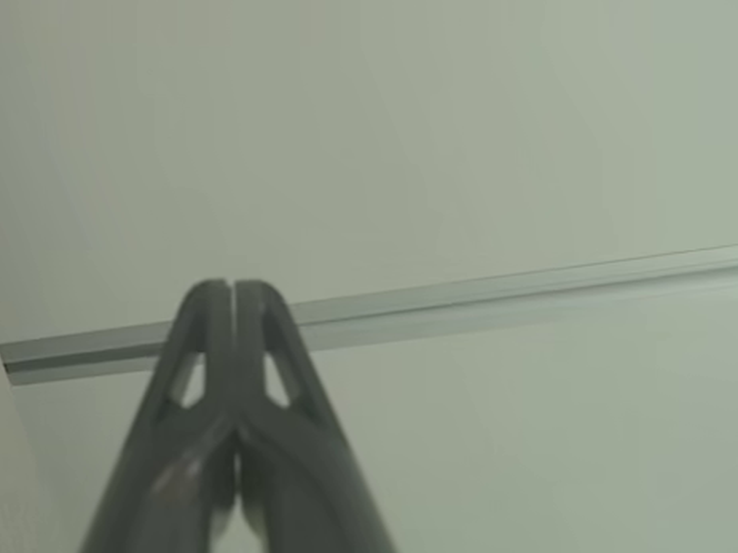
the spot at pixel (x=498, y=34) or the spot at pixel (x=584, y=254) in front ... The spot at pixel (x=498, y=34).
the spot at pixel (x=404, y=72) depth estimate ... 0.523 m.
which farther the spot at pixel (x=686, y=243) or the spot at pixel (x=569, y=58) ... The spot at pixel (x=686, y=243).
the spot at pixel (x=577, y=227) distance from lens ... 0.605 m.
